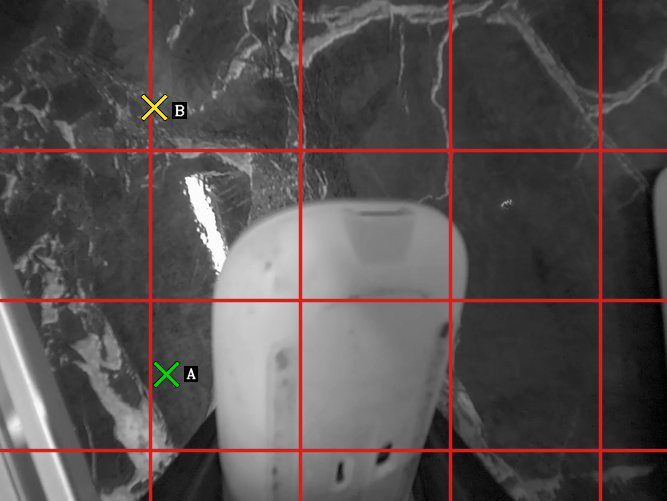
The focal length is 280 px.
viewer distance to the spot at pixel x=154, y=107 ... 99 millimetres.
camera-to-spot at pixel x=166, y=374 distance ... 100 millimetres.
